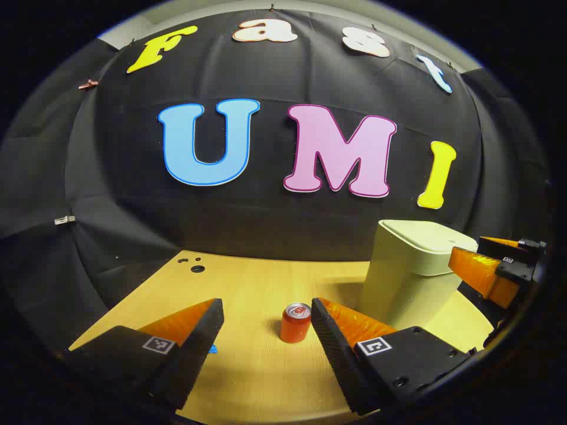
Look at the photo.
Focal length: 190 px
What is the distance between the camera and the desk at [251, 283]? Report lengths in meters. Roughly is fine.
About 0.55 meters.
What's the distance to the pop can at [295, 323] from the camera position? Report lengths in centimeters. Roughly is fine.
Maybe 30 centimeters.
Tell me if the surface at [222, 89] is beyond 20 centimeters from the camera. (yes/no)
Yes
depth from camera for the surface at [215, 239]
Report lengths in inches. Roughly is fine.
Its depth is about 25 inches.
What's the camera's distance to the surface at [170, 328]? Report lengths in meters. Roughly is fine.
It's about 0.08 meters away.
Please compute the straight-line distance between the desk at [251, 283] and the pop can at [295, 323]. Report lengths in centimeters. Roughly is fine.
I get 28 centimeters.
